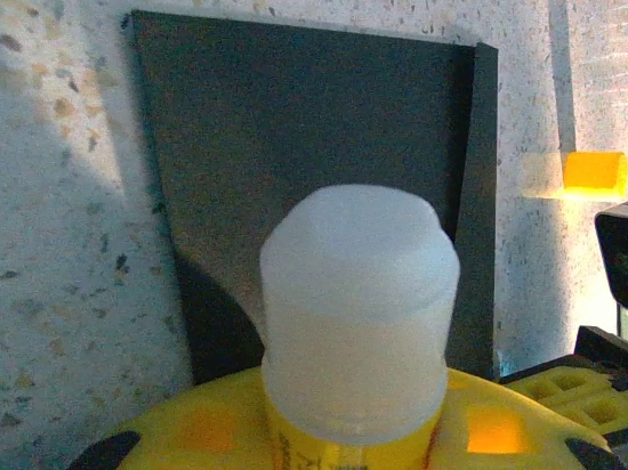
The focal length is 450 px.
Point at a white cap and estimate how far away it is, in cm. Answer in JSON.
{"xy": [361, 265], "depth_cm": 4.6}
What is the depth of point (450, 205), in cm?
14.3
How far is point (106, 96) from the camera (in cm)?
6.7
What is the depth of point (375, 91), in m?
0.11
